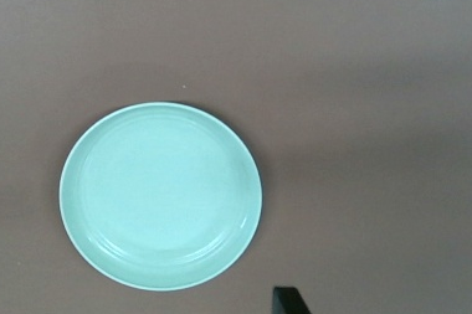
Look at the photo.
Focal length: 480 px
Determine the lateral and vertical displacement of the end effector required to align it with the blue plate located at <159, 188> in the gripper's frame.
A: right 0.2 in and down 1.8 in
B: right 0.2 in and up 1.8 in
A: right 0.2 in and down 1.8 in

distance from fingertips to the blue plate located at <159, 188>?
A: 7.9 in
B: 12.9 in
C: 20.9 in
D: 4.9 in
B: 12.9 in

